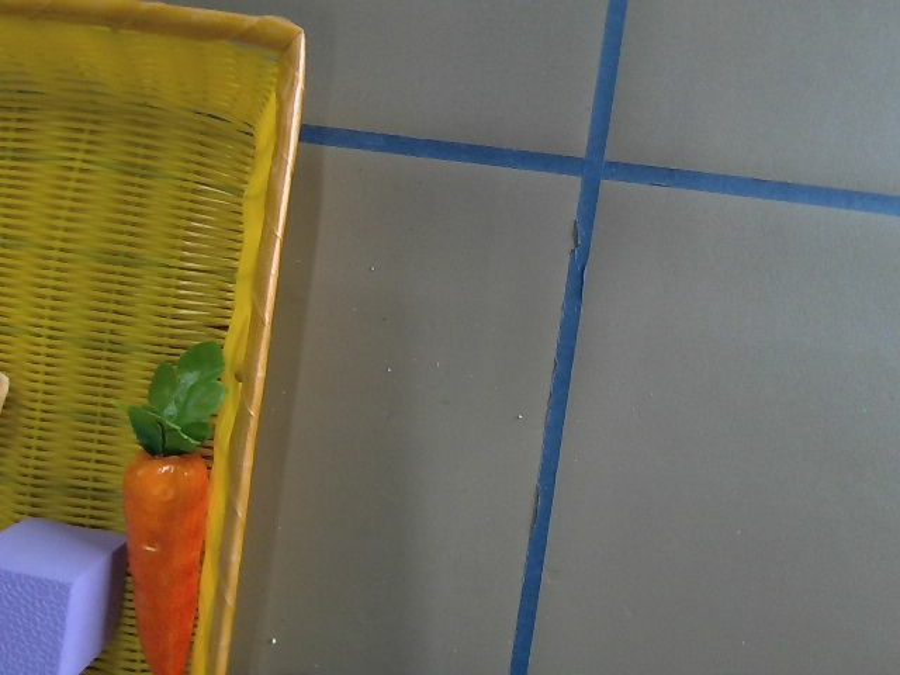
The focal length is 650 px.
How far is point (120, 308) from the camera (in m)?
0.36
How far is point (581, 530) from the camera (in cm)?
36.4
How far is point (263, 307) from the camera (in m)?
0.30
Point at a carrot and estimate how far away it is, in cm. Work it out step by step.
Pixel: (166, 478)
Edges: (143, 647), (180, 358)
Apparent size = √((180 − 143)² + (647 − 358)²) = 291 px
Actual size ≈ 15.8 cm
Depth = focal length × actual size / apparent size = 650 × 15.8 / 291 = 35.3 cm
